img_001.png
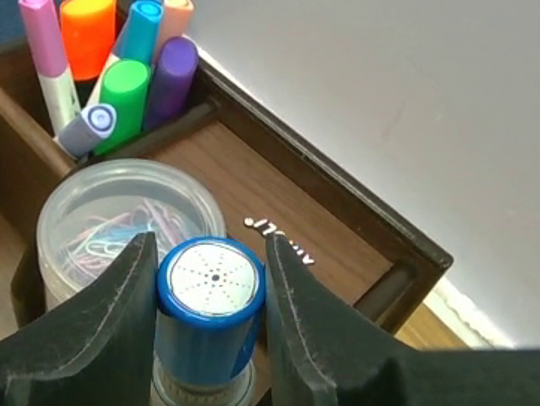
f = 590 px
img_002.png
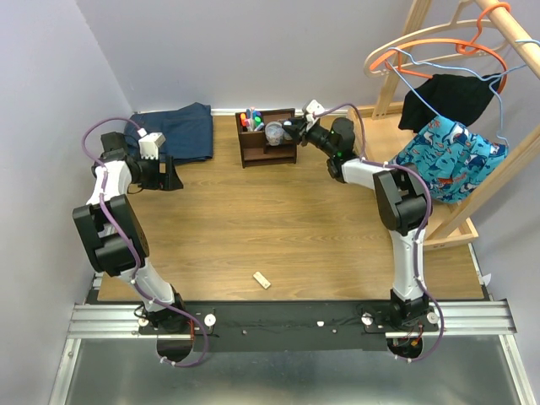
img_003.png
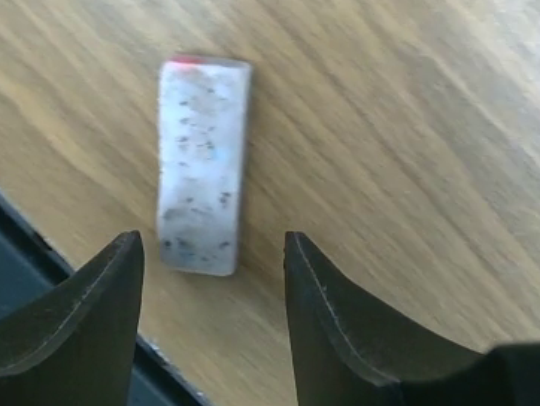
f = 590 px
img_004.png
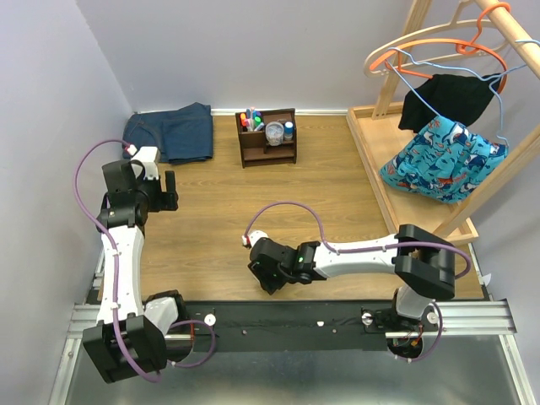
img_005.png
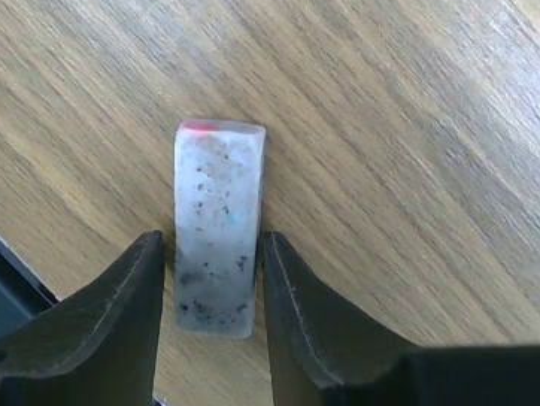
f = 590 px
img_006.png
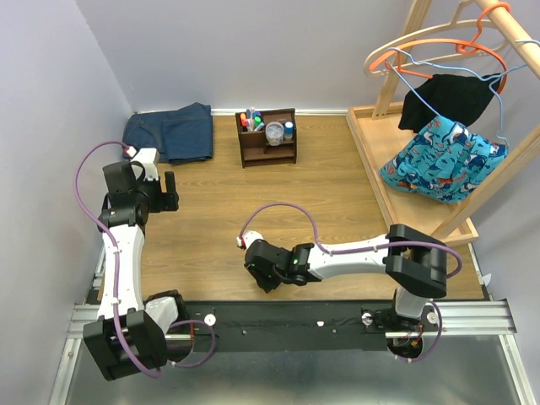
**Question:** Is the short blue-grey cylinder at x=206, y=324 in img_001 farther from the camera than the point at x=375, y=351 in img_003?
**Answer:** Yep

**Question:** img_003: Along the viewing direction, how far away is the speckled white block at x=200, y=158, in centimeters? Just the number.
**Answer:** 14.0

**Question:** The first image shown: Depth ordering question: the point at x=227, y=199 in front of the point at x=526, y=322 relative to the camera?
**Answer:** Yep

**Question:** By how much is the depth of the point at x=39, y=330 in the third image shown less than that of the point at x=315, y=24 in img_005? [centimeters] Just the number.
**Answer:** 4.7

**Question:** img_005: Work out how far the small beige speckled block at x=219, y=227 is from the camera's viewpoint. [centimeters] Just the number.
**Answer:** 13.9

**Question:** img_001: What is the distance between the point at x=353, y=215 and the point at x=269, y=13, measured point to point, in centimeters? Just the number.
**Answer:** 26.9

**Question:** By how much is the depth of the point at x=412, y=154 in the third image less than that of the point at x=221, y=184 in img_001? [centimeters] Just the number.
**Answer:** 7.4

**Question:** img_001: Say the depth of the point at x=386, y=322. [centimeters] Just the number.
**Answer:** 20.0

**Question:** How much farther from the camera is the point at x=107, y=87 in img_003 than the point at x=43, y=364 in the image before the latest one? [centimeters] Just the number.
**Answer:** 7.6

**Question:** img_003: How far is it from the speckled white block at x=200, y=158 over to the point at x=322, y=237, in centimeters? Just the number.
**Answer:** 4.0

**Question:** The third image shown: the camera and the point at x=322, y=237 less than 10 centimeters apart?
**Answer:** Nope

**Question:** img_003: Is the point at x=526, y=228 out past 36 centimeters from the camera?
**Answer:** Nope

